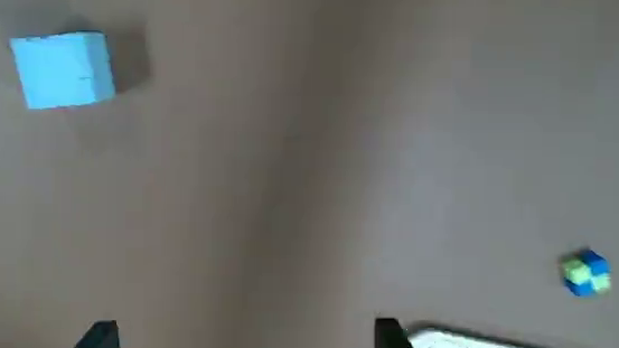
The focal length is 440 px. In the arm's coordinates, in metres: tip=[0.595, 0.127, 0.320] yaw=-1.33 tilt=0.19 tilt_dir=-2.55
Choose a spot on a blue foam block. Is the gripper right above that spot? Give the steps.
Blue foam block: at (63, 68)
Where the gripper would land: (247, 136)
Offset right in the picture ~ -0.156 m
Offset up in the picture ~ 0.076 m
Picture right, in the arm's axes = (cos(yaw), sin(yaw)) = (cos(-1.33), sin(-1.33)) = (0.238, -0.971)
Picture up, in the arm's axes = (-sin(yaw), cos(yaw)) = (0.971, 0.238)
Move = offset right * picture right + offset up * picture up = -0.156 * (0.238, -0.971) + 0.076 * (0.971, 0.238) = (0.037, 0.170) m
Goal = tip + move = (0.595, 0.127) + (0.037, 0.170) = (0.632, 0.297) m
Length of the move = sqrt(0.037**2 + 0.170**2) = 0.174 m
Lined up (within 0.02 m)? 0.174 >= 0.02, so no
